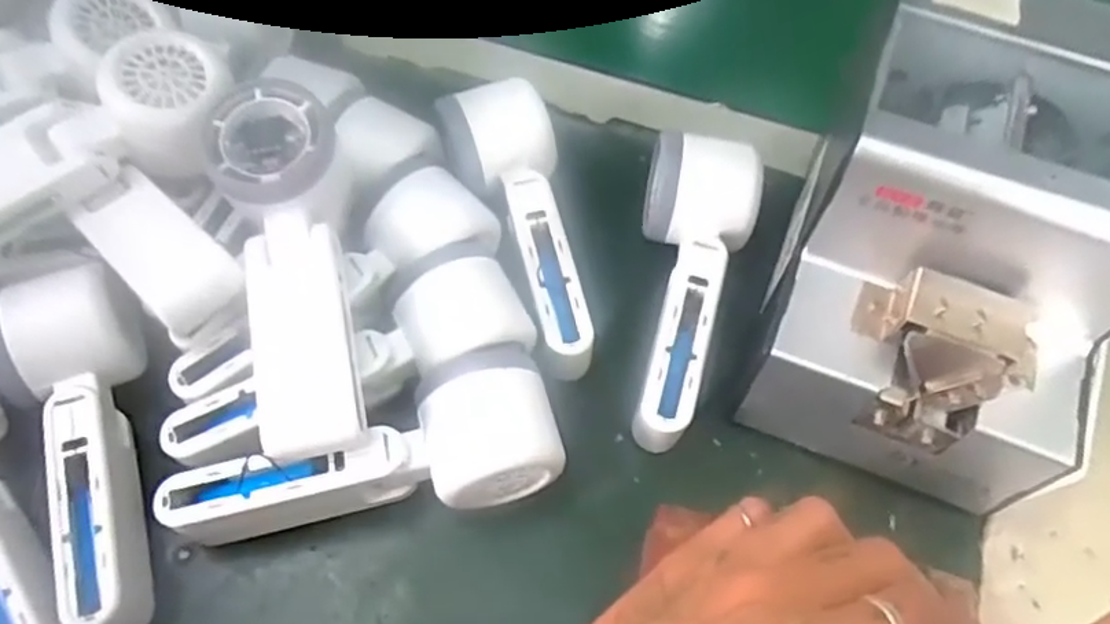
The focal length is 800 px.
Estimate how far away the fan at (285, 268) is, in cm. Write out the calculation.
Edge pixels: (261, 77), (332, 452)
True span ~ 17.1 cm
Apparent span = sqrt((332 - 261)**2 + (452 - 77)**2) = 382 px
Depth = focal length * true span / apparent span = 800 * 17.1 / 382 = 35.8 cm
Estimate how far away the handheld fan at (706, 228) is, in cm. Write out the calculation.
Edge pixels: (714, 137), (660, 452)
True span ~ 15.6 cm
Apparent span = sqrt((714 - 660)**2 + (452 - 137)**2) = 320 px
Depth = focal length * true span / apparent span = 800 * 15.6 / 320 = 39.0 cm
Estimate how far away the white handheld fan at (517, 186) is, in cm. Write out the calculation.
Edge pixels: (486, 83), (570, 380)
True span ~ 15.6 cm
Apparent span = sqrt((570 - 486)**2 + (380 - 83)**2) = 309 px
Depth = focal length * true span / apparent span = 800 * 15.6 / 309 = 40.4 cm
